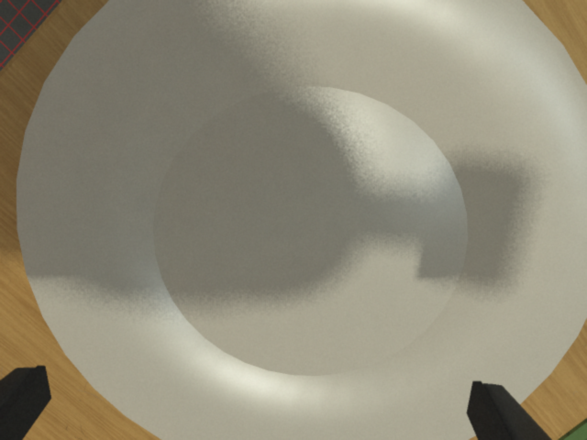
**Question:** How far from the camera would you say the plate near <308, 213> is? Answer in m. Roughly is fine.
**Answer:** It's 0.17 metres away.

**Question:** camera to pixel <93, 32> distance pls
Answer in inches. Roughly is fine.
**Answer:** About 5 inches.

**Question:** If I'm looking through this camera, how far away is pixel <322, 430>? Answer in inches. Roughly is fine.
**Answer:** 8 inches from the camera.

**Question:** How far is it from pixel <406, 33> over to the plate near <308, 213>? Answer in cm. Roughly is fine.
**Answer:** The distance is about 7 centimetres.

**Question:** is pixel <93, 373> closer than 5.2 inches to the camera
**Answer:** No.

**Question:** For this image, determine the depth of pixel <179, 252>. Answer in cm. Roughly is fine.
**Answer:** Pixel <179, 252> sits about 17 centimetres away.

